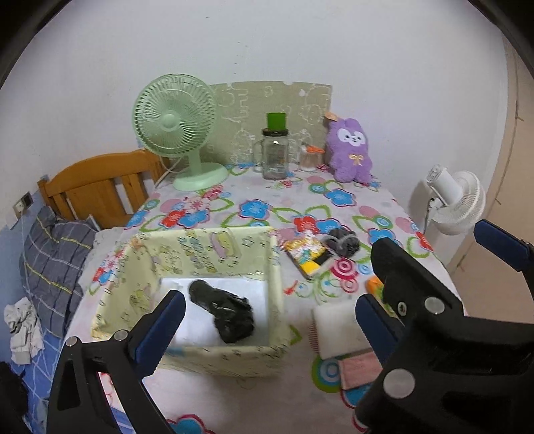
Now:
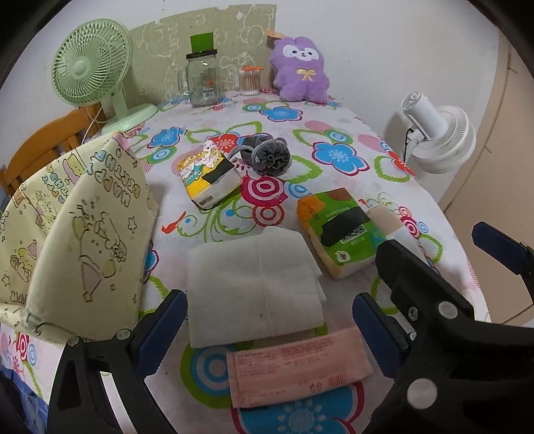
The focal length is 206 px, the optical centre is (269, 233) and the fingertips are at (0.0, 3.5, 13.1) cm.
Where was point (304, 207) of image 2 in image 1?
[371, 282]
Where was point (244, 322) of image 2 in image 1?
[350, 343]
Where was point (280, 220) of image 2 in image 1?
[356, 289]
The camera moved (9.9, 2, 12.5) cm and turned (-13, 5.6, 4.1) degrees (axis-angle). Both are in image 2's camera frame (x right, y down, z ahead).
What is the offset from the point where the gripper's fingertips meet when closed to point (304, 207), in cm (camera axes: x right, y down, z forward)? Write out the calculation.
In image 1: (371, 282)
Lens distortion: too large to triangulate
Depth ≈ 16.7 cm
Right of the camera ≈ 3.0 cm
Down from the camera ≈ -2.1 cm
From the fingertips = (right, down, depth) − fingertips = (3.0, -2.1, 16.7) − (0.0, 3.5, 13.1) = (3.0, -5.6, 3.6) cm
Would closing now pinch that exact spot? no
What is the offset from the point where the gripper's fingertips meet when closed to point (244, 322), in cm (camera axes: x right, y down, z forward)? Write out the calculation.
In image 1: (350, 343)
Lens distortion: too large to triangulate
Depth ≈ 11.7 cm
Right of the camera ≈ -1.5 cm
Down from the camera ≈ 5.4 cm
From the fingertips = (right, down, depth) − fingertips = (-1.5, 5.4, 11.7) − (0.0, 3.5, 13.1) = (-1.5, 1.9, -1.4) cm
Would closing now pinch that exact spot? maybe
